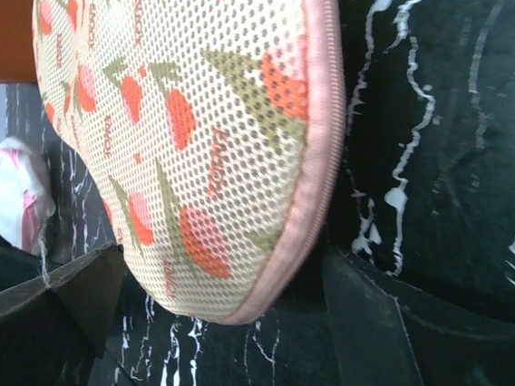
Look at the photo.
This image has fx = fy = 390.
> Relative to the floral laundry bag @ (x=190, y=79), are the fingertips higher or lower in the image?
lower
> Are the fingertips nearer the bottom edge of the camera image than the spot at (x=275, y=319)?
no
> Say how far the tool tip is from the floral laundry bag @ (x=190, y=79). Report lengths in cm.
roughly 6.3cm
